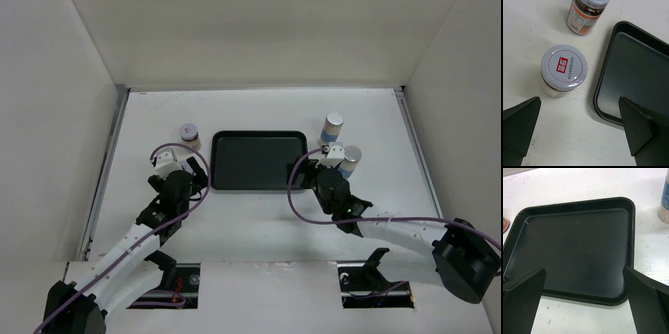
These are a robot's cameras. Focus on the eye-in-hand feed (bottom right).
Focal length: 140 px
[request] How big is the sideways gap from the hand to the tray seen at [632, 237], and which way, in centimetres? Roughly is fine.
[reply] 9 cm to the right
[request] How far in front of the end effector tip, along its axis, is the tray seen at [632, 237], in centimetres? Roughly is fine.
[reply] 11 cm
